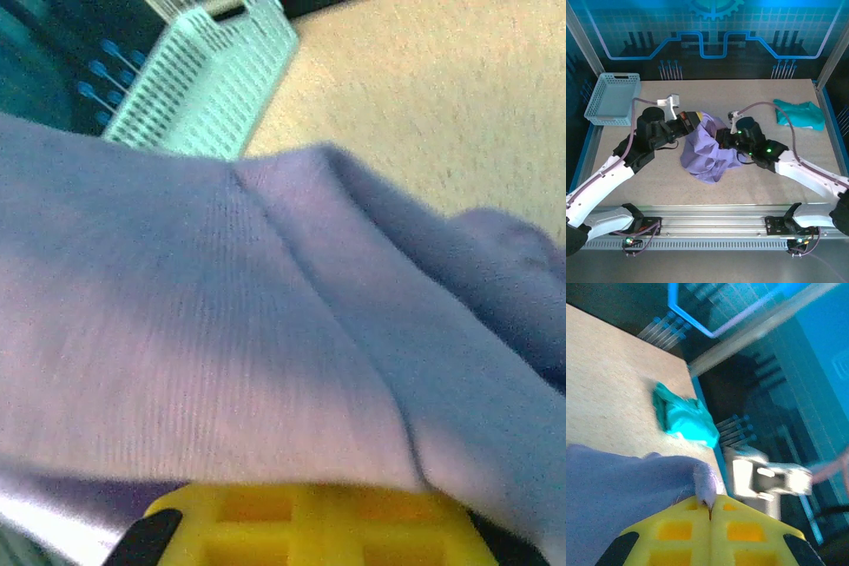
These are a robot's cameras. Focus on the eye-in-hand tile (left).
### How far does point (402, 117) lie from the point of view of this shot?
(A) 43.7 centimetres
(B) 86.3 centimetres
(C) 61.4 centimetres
(A)

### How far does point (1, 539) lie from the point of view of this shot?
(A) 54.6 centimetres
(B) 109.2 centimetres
(A)

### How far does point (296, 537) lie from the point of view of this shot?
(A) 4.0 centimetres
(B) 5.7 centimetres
(B)

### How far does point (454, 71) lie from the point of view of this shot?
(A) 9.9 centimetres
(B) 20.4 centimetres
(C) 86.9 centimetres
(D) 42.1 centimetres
(D)

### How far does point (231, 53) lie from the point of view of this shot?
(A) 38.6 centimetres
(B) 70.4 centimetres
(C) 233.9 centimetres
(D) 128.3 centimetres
(B)

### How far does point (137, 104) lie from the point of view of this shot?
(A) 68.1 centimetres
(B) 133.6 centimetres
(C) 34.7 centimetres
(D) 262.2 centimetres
(A)

